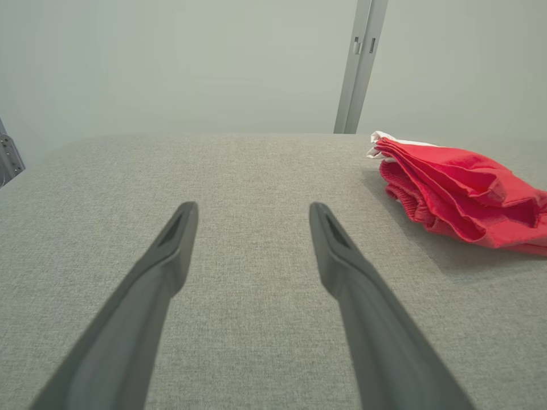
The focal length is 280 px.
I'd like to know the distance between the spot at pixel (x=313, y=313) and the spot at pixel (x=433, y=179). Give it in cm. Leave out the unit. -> 15.6
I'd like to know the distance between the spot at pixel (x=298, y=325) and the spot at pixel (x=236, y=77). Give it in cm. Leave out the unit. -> 62.6
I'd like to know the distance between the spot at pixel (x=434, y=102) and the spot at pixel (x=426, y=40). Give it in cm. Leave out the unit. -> 17.3
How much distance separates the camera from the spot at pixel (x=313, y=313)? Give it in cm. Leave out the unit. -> 20.1
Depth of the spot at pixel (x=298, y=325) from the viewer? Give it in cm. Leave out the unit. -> 19.3
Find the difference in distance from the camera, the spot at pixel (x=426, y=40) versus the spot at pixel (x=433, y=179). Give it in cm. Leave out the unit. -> 42.3
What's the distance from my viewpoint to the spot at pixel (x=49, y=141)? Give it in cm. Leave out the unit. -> 68.1
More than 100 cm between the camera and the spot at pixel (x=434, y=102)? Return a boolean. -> false
